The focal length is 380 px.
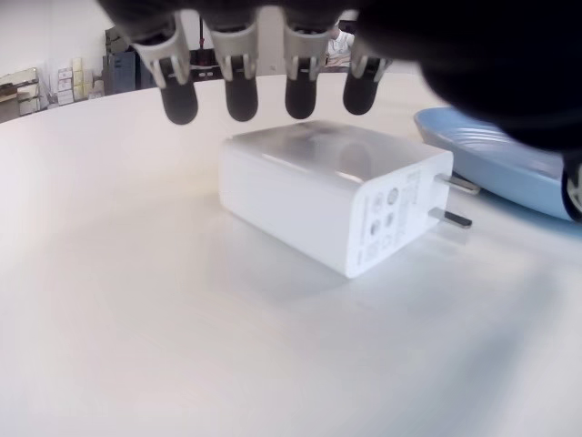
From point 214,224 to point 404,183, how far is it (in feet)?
0.219

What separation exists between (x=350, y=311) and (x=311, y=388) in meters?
0.027

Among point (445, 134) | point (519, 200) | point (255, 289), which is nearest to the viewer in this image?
point (255, 289)

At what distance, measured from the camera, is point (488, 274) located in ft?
0.343

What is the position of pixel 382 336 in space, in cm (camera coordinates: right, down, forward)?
(2.1, 2.5, 8.3)

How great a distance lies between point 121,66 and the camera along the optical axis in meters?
3.776

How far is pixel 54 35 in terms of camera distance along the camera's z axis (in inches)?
150.11

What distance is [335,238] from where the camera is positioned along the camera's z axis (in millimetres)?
100

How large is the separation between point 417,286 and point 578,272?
0.070 meters

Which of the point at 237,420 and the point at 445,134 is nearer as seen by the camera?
the point at 237,420

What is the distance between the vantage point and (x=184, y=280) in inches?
4.03

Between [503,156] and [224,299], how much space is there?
20.3cm

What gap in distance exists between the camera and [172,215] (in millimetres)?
139

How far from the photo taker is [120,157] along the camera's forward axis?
21.0cm

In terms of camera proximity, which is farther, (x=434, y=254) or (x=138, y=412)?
(x=434, y=254)

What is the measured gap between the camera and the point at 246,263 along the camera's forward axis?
0.111 metres

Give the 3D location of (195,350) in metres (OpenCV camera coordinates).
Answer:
(-0.021, 0.027, 0.079)

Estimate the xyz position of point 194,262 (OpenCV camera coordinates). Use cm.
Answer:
(-2.8, 1.1, 11.1)

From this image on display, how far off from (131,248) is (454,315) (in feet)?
0.326

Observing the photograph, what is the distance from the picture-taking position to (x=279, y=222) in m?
0.116

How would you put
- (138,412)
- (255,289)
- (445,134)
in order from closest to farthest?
(138,412), (255,289), (445,134)

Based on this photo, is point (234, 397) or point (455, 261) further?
point (455, 261)
